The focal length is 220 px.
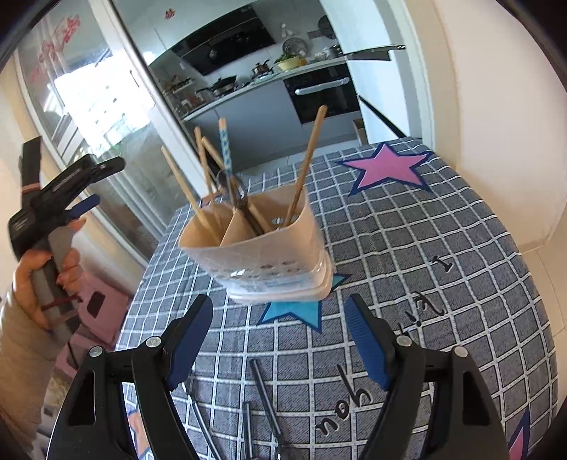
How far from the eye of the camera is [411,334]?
0.620ft

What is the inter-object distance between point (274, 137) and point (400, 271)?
1.899 meters

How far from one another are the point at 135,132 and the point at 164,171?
0.797ft

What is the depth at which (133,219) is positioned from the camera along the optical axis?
2.982 ft

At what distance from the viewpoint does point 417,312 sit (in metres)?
0.201

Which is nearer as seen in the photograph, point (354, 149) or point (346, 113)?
point (354, 149)

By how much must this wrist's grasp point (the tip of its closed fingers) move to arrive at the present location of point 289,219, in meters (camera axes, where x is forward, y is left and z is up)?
(0.114, -0.013, 0.061)

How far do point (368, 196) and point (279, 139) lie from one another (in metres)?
1.735

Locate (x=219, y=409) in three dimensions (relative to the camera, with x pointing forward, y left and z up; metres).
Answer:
(0.207, 0.072, -0.211)

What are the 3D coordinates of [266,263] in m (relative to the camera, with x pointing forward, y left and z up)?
(0.227, 0.012, -0.022)

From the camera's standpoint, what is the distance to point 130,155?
1.960 feet

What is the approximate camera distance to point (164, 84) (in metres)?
1.722

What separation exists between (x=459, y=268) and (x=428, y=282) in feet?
0.167

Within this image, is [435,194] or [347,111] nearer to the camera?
[435,194]

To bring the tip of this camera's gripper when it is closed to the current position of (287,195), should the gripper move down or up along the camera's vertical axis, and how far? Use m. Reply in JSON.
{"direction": "up", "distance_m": 0.090}

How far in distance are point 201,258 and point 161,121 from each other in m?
0.472

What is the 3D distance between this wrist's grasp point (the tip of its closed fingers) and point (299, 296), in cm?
14.6

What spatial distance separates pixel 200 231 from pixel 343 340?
22.1cm

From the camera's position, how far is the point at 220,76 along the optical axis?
5.851ft

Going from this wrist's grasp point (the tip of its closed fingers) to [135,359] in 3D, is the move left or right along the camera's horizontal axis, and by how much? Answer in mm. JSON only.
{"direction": "left", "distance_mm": 55}

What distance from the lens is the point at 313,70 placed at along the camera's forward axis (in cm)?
134.8

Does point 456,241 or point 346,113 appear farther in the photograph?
point 346,113

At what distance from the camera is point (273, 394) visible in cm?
20.5

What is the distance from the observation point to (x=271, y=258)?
221 millimetres

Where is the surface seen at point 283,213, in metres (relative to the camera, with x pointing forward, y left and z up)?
(0.263, -0.007, 0.035)

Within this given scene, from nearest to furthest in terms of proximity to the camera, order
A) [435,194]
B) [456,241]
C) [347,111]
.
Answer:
[456,241], [435,194], [347,111]

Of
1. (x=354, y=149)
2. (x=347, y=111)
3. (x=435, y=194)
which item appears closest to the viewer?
(x=435, y=194)
